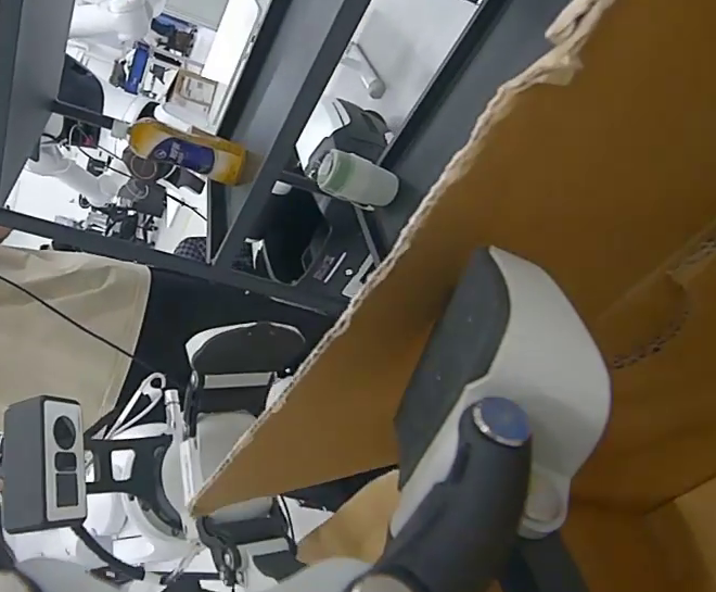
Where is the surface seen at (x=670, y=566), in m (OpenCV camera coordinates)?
(0.152, 0.133, 0.312)

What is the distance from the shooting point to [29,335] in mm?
718

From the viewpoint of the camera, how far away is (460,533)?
7.0cm

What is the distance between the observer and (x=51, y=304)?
29.31 inches

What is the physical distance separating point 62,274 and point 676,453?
786mm

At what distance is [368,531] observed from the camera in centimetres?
27.9

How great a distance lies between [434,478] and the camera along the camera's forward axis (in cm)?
7.8

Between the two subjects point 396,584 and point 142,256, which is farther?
point 142,256

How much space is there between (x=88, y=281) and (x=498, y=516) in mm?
838

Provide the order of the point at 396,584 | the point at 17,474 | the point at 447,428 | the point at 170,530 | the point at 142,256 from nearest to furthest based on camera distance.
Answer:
1. the point at 396,584
2. the point at 447,428
3. the point at 17,474
4. the point at 170,530
5. the point at 142,256

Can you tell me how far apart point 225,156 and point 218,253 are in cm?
14.6

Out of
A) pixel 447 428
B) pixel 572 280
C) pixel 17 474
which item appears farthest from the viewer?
pixel 17 474

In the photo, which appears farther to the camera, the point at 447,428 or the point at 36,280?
the point at 36,280

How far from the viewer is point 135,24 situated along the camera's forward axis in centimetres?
117.3

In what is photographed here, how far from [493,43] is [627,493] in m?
0.737

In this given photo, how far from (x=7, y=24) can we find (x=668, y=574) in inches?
26.09

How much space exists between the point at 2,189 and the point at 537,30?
0.770m

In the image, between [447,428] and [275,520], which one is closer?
[447,428]

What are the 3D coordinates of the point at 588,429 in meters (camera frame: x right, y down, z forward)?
(0.032, 0.019, 0.089)

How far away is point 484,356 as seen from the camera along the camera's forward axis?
0.283ft

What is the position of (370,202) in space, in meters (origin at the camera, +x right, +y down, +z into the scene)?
(0.024, -0.162, 1.004)

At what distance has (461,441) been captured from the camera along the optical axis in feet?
0.253

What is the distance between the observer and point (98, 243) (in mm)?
642
